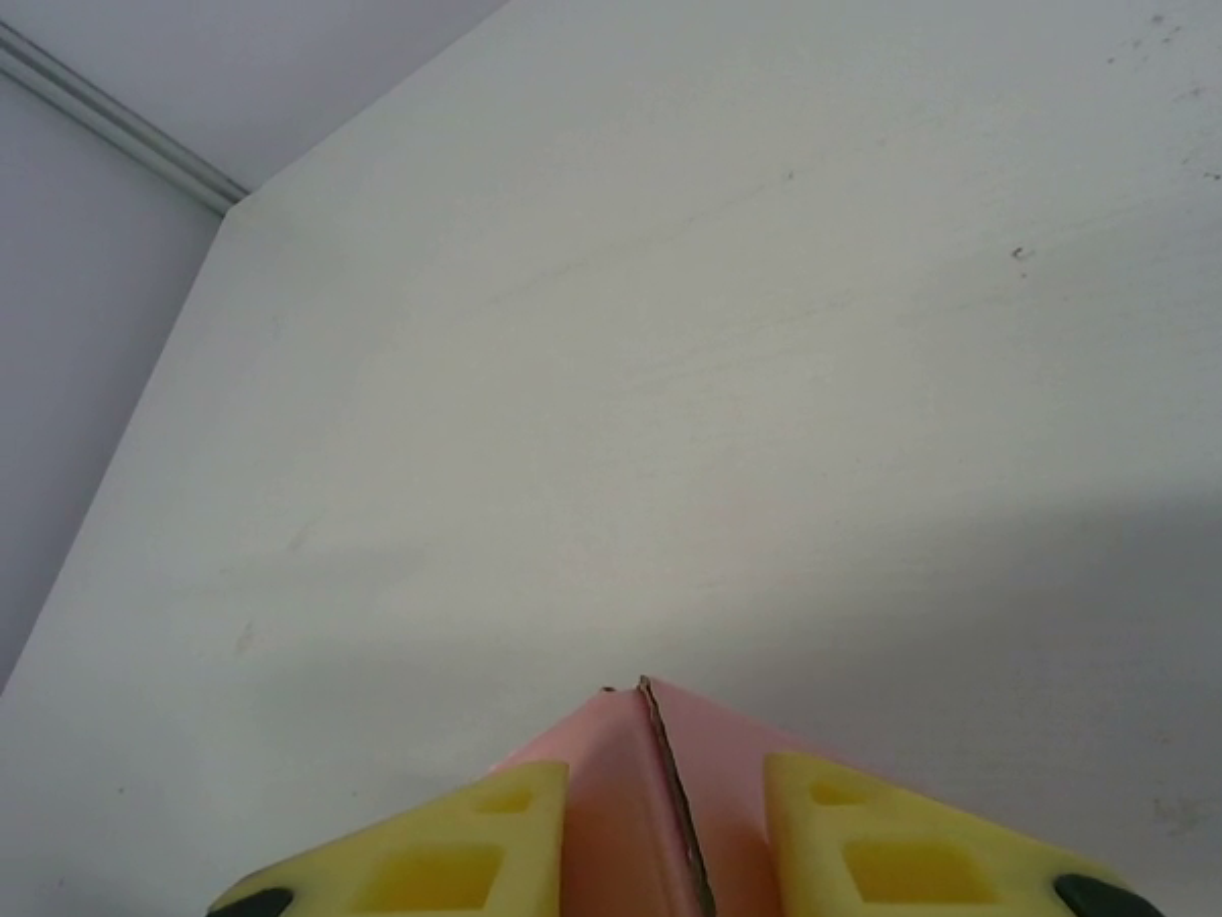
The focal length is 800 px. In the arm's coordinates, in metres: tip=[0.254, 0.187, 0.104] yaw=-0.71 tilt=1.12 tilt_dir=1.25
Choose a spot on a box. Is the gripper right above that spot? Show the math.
Box: pixel (631, 834)
Going straight down, the gripper lands at: (663, 789)
Offset right in the picture ≈ 0.001 m
Offset up in the picture ≈ -0.006 m
Picture right, in the arm's axes = (cos(yaw), sin(yaw)) = (cos(-0.71), sin(-0.71)) = (0.758, -0.652)
Picture up, in the arm's axes = (-sin(yaw), cos(yaw)) = (0.652, 0.758)
Move = offset right × picture right + offset up × picture up = 0.001 × (0.758, -0.652) + (-0.006) × (0.652, 0.758) = (-0.003, -0.005) m
New position = tip + move = (0.254, 0.187) + (-0.003, -0.005) = (0.251, 0.182) m
Distance to move = √((-0.003)² + (-0.005)²) = 0.006 m
Lined up (within 0.02 m)? 0.006 < 0.02, so yes
